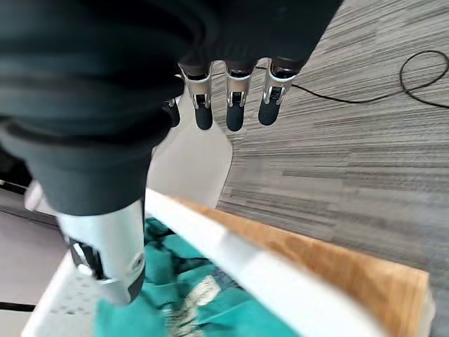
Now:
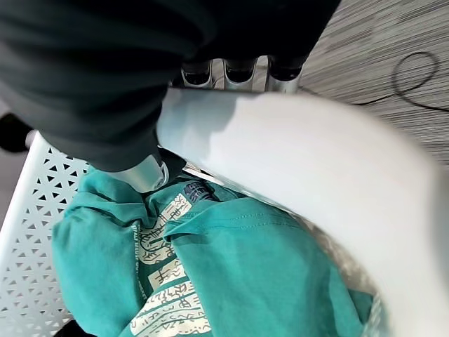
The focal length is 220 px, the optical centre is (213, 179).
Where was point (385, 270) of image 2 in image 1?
out of view
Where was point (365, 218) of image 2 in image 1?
out of view
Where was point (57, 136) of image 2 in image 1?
on the gripper
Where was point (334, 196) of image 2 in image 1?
out of view
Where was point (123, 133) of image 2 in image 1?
on the gripper
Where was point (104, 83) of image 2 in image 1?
on the gripper
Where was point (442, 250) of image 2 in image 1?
out of view
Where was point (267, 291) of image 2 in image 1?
out of view
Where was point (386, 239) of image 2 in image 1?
out of view
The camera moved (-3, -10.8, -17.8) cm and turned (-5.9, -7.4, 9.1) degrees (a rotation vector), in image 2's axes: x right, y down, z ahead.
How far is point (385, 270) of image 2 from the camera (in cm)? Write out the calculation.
In image 1: out of view, so can't triangulate
Depth by eye ~ 7.0 cm
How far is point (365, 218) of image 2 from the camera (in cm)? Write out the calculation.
In image 1: out of view, so can't triangulate
Depth by eye ~ 6.6 cm
